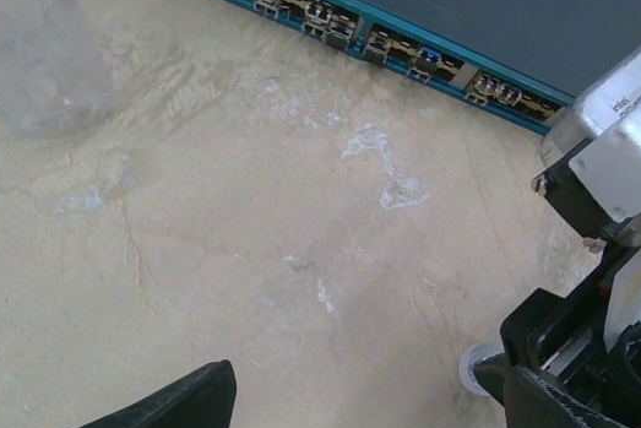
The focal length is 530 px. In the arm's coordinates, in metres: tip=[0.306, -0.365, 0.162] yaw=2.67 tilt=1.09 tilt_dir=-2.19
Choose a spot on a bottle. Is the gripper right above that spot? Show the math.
Bottle: at (10, 39)
Spot straight below the gripper: (303, 391)
Gap right in the image ≈ -0.132 m
Gap up in the image ≈ 0.131 m
Image right, in the arm's axes = (cos(yaw), sin(yaw)) = (cos(2.67), sin(2.67)) = (-0.891, 0.454)
Image up, in the arm's axes = (-sin(yaw), cos(yaw)) = (-0.454, -0.891)
Move = gap right × image right + gap up × image up = -0.132 × (-0.891, 0.454) + 0.131 × (-0.454, -0.891) = (0.058, -0.177) m
Target = tip + move = (0.306, -0.365) + (0.058, -0.177) = (0.364, -0.542) m
Distance to move = √(0.058² + (-0.177)²) = 0.186 m
Lined up (within 0.02 m)? 0.186 ≥ 0.02, so no
